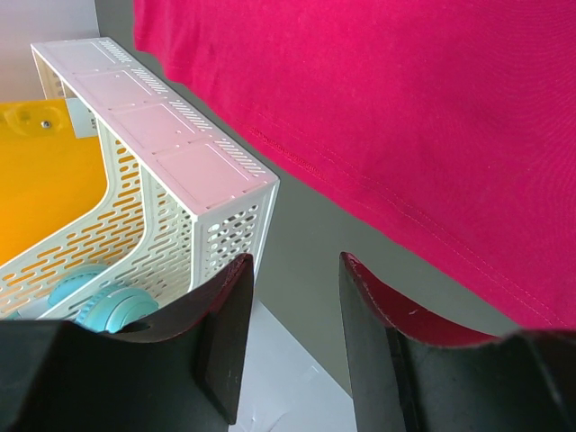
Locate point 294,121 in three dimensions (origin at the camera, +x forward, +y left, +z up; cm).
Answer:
(27.2, -0.2, 7.4)

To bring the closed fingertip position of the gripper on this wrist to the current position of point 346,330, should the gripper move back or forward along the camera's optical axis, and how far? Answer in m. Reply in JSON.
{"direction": "back", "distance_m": 0.023}

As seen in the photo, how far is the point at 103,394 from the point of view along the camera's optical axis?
0.142ft

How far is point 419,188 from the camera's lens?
21.8 centimetres

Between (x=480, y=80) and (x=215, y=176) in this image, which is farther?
(x=215, y=176)

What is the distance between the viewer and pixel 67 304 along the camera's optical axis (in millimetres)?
344

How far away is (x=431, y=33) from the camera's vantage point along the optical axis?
180 mm

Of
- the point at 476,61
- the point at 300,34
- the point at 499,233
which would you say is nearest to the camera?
the point at 476,61

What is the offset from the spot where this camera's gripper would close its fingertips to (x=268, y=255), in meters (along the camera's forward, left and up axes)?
(0.231, 0.027, -0.022)

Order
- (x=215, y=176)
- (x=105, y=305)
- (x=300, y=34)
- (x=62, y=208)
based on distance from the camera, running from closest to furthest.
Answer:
(x=300, y=34)
(x=215, y=176)
(x=105, y=305)
(x=62, y=208)

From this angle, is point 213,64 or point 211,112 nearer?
point 213,64

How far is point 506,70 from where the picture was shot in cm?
16.3

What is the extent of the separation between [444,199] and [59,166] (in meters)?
0.386

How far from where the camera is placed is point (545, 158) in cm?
16.5

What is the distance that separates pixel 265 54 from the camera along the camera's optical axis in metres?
0.267

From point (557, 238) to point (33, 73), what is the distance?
56.4cm

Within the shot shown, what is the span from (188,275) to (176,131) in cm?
21.5

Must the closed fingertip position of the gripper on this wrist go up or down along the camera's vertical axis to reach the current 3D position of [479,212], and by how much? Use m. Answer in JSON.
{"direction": "up", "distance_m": 0.021}

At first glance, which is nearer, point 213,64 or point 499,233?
point 499,233

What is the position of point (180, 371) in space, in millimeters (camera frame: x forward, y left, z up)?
(60, 19, -27)

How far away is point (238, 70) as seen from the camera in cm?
29.4

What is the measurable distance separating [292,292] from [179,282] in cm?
17.6

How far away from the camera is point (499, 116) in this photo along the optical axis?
17.2cm

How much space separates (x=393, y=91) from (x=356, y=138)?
41mm

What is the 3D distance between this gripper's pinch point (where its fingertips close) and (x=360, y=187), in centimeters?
11.8

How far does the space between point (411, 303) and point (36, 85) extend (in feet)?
1.782

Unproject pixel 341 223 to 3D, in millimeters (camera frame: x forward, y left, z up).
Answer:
(283, -39, -6)
